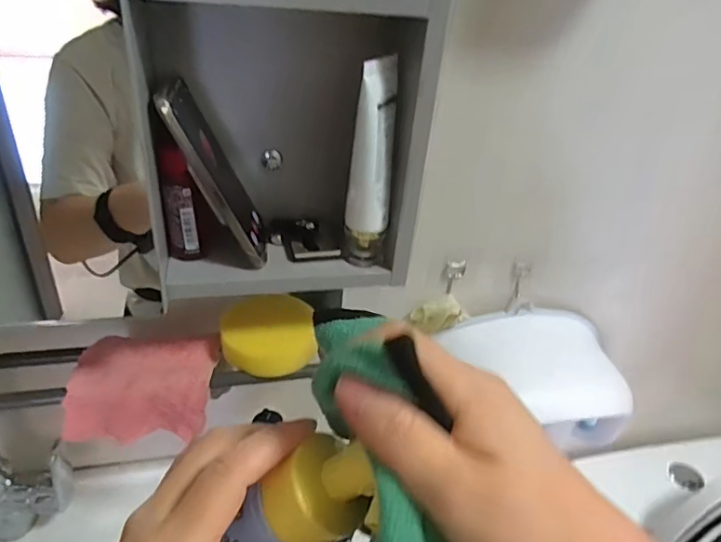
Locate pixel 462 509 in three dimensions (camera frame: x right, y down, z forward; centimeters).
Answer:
(3.6, 8.4, 18.8)

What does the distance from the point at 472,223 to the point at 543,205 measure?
0.09 meters

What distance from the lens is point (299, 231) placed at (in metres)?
0.51

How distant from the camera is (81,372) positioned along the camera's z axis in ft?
1.65

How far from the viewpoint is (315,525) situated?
0.23m

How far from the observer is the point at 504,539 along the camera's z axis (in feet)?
0.61

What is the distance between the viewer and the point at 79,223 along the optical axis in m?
0.76

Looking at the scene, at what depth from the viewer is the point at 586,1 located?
1.728 feet

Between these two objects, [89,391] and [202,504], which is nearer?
[202,504]

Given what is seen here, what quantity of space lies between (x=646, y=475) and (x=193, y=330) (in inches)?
32.34

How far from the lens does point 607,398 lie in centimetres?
68.3

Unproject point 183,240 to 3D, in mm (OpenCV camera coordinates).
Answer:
(-154, -26, 464)

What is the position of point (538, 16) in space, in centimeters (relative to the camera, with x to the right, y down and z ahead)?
(17.4, -24.9, 52.2)

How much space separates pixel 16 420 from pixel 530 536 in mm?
752

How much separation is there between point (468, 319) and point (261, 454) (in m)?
0.49

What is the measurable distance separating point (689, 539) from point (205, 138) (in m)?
0.81

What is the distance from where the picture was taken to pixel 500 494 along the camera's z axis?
18.6 centimetres

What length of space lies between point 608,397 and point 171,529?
24.27 inches

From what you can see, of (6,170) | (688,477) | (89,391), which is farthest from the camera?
(6,170)

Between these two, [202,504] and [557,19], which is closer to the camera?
[202,504]

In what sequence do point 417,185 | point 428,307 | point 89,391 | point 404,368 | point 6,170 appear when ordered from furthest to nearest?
point 6,170, point 428,307, point 89,391, point 417,185, point 404,368

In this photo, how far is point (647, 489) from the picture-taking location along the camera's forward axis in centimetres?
93.4

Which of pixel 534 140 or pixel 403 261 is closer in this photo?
pixel 403 261
